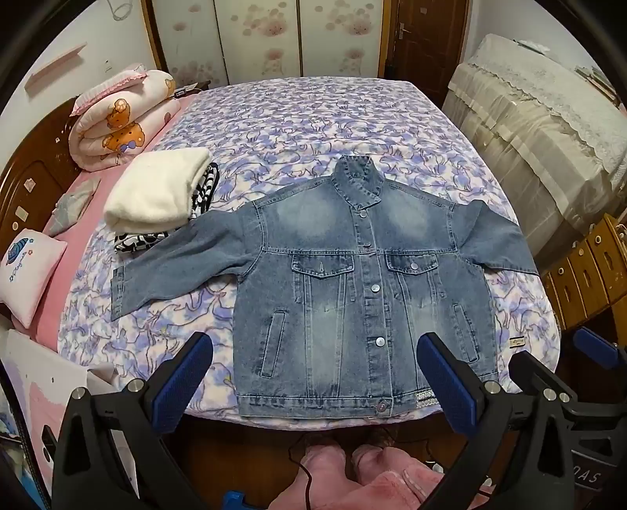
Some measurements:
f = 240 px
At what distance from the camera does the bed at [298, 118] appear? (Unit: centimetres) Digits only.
88.7
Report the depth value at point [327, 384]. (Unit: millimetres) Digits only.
387
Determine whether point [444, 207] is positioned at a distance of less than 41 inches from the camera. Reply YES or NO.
YES.
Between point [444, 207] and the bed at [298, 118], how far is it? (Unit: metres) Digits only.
0.698
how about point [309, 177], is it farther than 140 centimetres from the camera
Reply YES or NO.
NO.
